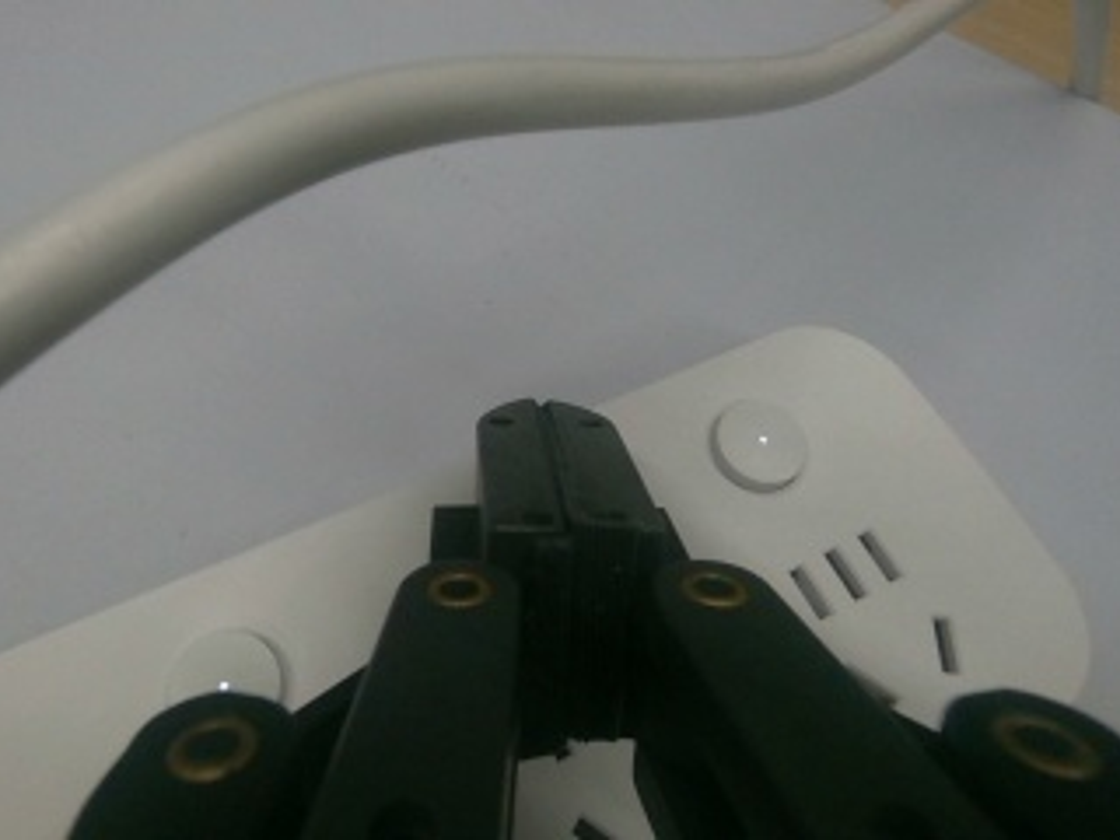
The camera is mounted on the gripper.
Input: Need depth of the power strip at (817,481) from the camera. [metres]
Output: I'd estimate 0.118 m.
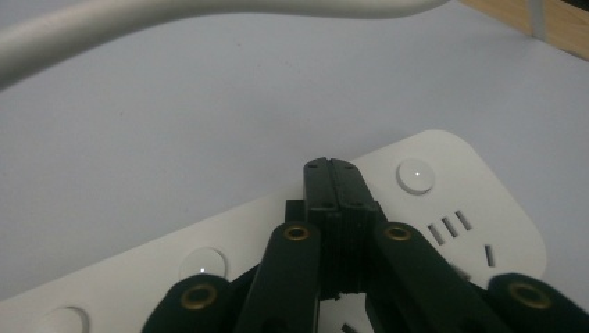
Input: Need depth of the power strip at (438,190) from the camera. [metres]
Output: I'd estimate 0.119 m.
